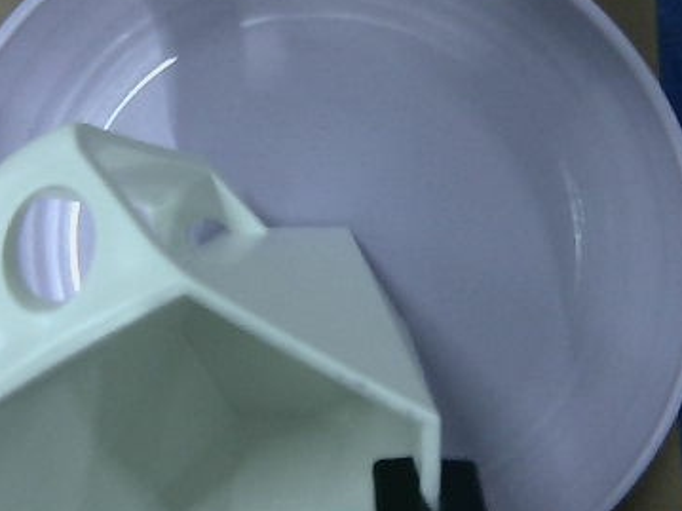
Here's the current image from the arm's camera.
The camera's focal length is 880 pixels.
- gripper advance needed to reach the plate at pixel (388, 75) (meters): 0.078
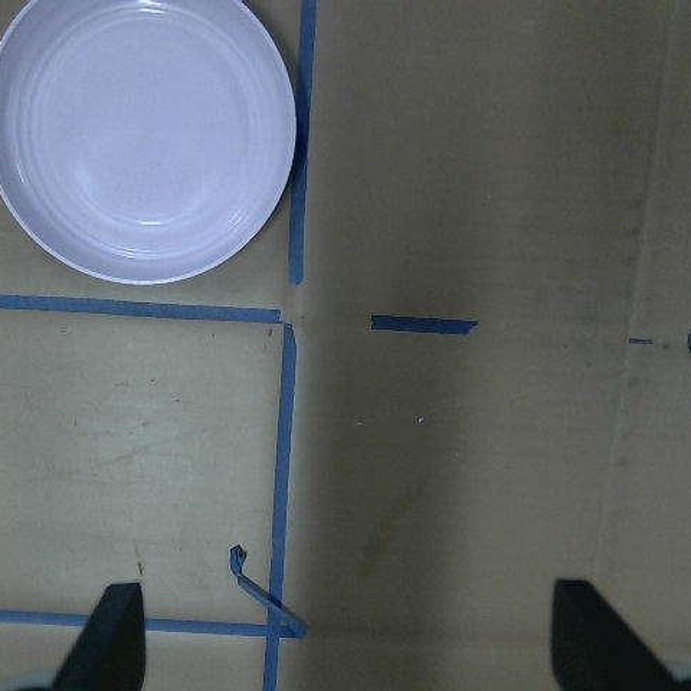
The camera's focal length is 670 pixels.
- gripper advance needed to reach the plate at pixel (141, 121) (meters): 0.302
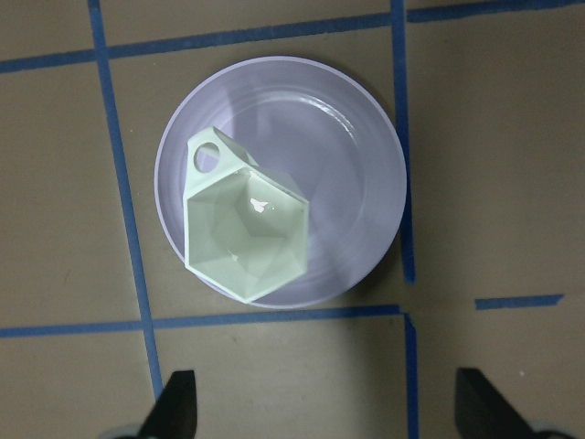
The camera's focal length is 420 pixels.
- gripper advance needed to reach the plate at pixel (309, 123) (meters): 0.193
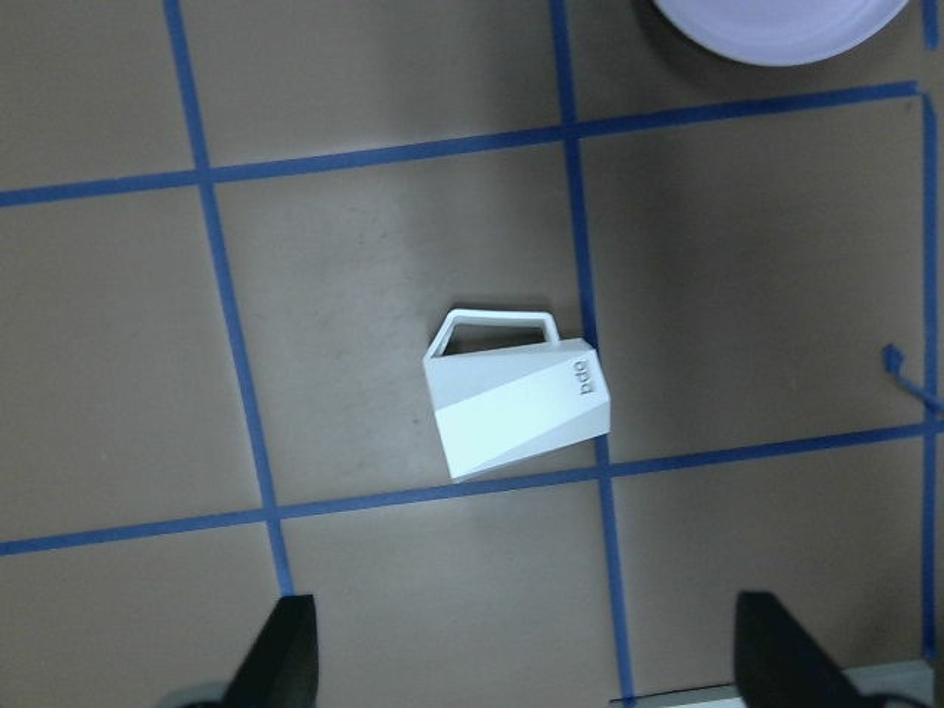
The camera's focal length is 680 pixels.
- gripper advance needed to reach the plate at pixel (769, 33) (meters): 0.293
